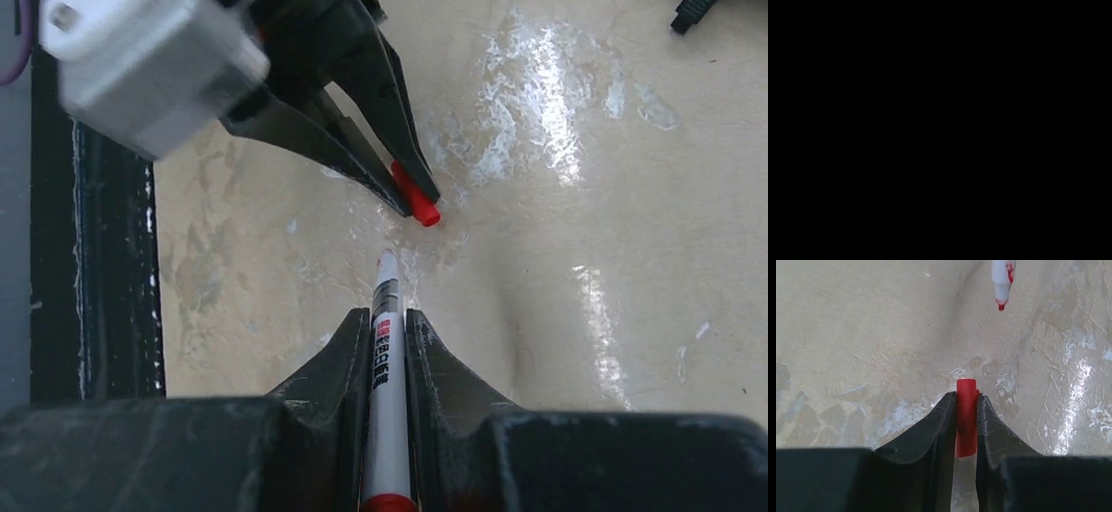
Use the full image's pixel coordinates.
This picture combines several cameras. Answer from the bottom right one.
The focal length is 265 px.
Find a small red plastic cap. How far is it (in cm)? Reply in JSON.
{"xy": [965, 429], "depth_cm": 13.8}
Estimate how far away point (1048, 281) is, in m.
0.19
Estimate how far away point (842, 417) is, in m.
0.17
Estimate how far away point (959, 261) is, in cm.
19.7
